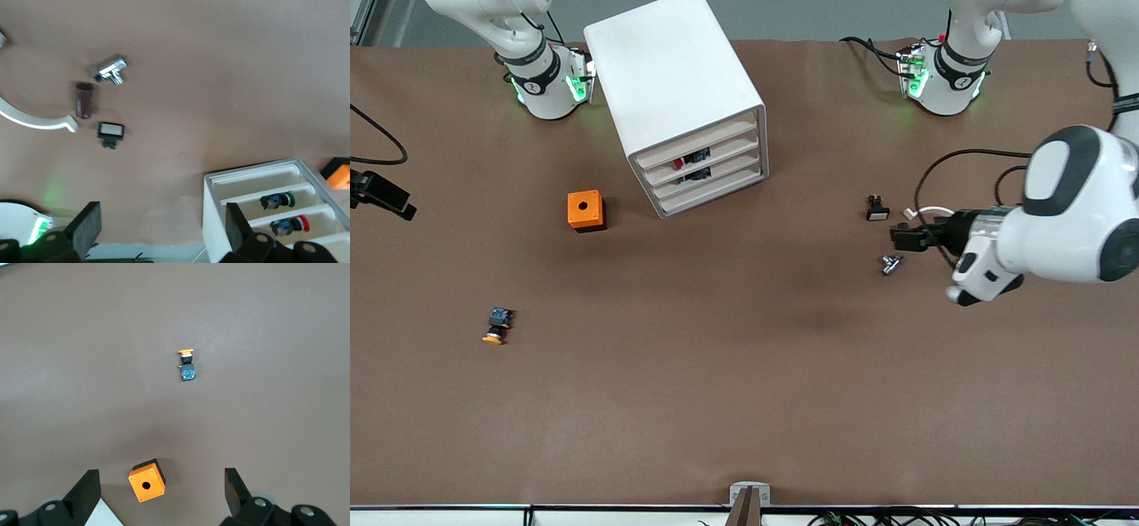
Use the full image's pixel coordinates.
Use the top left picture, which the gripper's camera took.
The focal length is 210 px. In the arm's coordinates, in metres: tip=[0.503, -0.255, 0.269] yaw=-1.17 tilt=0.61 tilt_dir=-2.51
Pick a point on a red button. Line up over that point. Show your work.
Red button: pixel (290, 224)
Spot straight below the gripper: (144, 73)
Error right in the image ≈ 0.290 m
Error up in the image ≈ -0.322 m
Image right, in the arm's axes = (cos(yaw), sin(yaw)) = (cos(-1.17), sin(-1.17)) = (0.390, -0.921)
Image up, in the arm's axes = (-sin(yaw), cos(yaw)) = (0.921, 0.390)
Move = error right × image right + error up × image up = 0.290 × (0.390, -0.921) + (-0.322) × (0.921, 0.390) = (-0.183, -0.393) m
Target = tip + move = (0.503, -0.255) + (-0.183, -0.393) = (0.320, -0.648) m
Distance to move = √((-0.183)² + (-0.393)²) = 0.434 m
Already lined up (within 0.02 m)? 0.434 ≥ 0.02, so no
